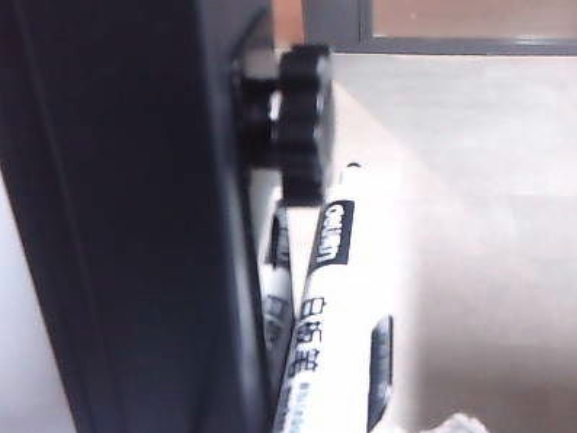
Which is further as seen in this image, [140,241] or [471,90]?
[471,90]

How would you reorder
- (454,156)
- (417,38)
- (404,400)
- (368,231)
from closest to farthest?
(368,231) < (404,400) < (454,156) < (417,38)

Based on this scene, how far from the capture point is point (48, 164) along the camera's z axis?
87 millimetres

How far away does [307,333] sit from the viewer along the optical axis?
0.120 metres

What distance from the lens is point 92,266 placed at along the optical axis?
3.70 inches

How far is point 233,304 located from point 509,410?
1.179 m

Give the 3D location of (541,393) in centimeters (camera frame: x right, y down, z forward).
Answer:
(46.0, 32.2, 118.0)

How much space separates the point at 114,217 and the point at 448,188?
179.0cm

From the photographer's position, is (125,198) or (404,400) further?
(404,400)

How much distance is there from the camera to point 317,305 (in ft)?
0.410

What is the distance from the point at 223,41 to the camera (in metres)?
0.076

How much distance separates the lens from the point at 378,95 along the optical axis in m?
2.421

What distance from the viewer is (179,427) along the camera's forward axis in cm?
10.8

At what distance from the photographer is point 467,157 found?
196.2 centimetres

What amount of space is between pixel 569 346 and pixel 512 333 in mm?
110

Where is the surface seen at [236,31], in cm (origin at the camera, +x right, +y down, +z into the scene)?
(-0.6, -2.2, 8.0)

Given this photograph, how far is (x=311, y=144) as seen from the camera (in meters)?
0.085

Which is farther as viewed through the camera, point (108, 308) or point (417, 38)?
point (417, 38)

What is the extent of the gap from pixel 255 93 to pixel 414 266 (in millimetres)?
1469

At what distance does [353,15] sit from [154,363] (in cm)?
275.5

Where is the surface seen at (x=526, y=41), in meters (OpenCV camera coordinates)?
(0.986, -0.727, 2.644)

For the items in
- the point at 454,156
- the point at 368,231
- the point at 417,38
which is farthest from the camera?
the point at 417,38
